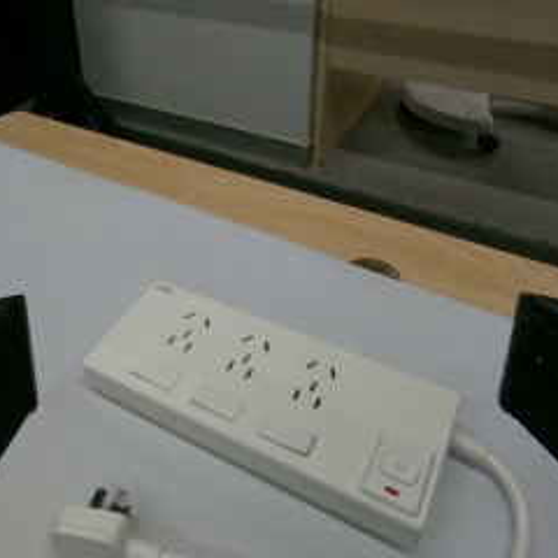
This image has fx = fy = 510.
From the camera's view, which side of the strip should I push, right or left, to slide it toward the plug?
a: right
b: left
Answer: a: right
If objects were handed over in order from the top of the image to the bottom, which of the plug or the strip would be handed over first?
a: the strip
b: the plug
Answer: a: the strip
Which side of the frame should the arm head for if it wants to avoid the plug: left or right?
a: right
b: left
Answer: a: right
